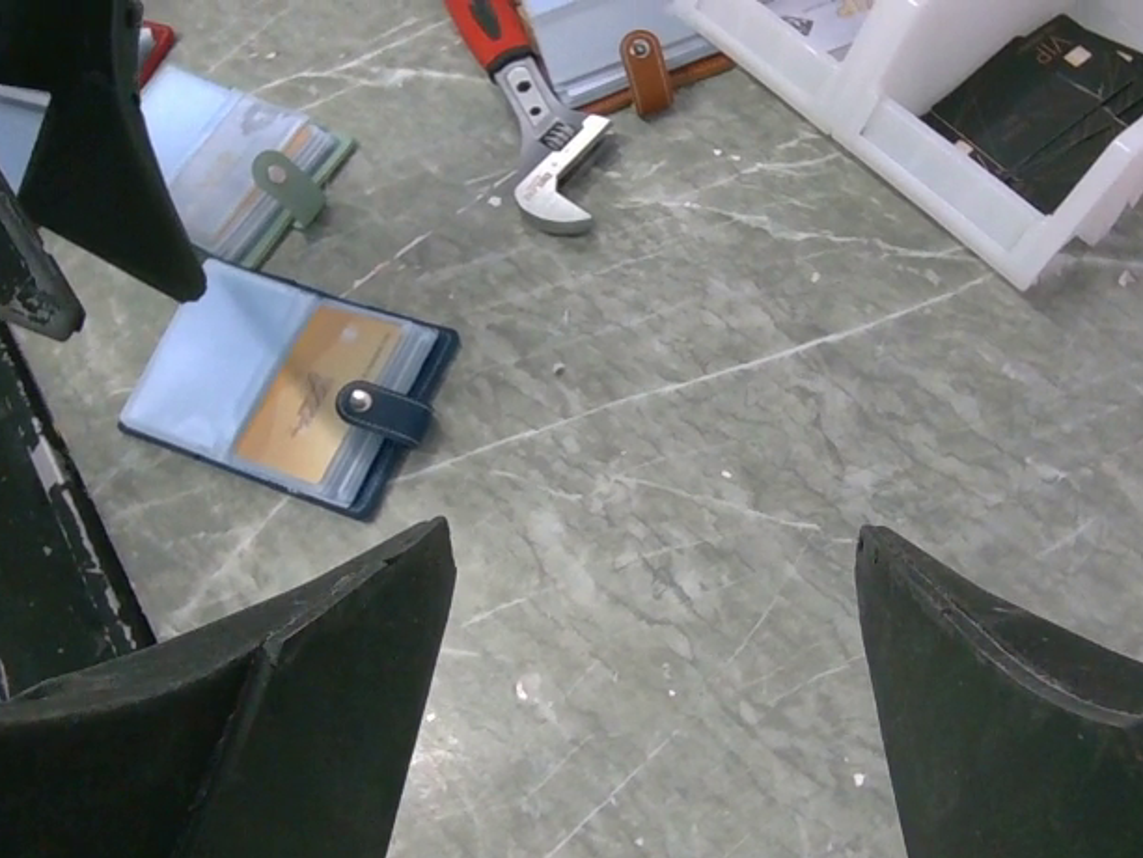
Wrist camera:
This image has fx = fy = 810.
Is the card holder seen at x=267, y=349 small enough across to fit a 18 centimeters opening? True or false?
true

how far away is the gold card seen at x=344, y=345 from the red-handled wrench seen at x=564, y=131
16.0 centimeters

